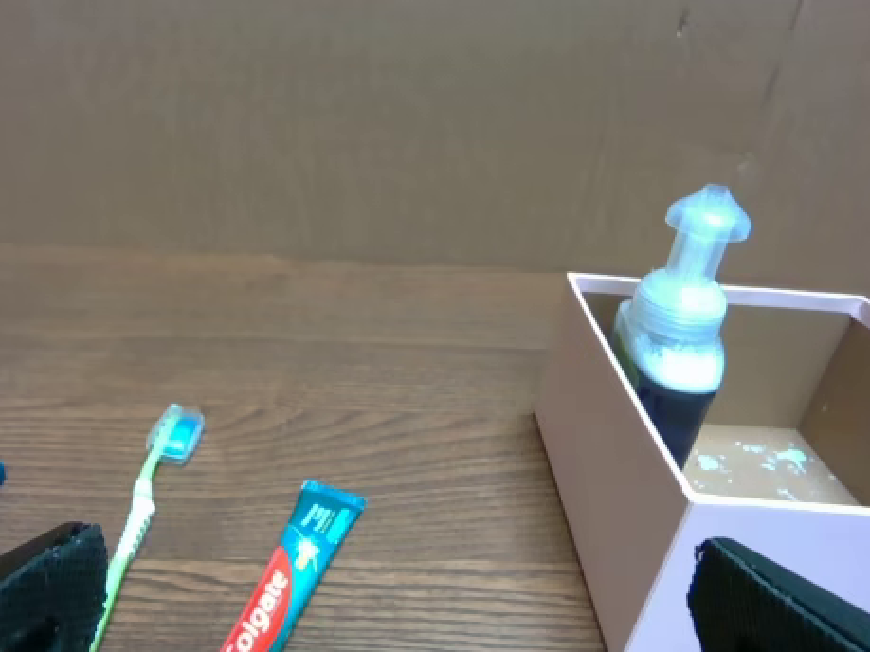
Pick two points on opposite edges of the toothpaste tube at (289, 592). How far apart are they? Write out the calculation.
Physical size ≈ 2.2 cm
Edges: (261, 578), (307, 602)
Size in pixels = √((307 − 261)² + (602 − 578)²) = 52 px
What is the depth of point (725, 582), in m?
0.087
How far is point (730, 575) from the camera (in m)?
0.085
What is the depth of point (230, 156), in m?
0.559
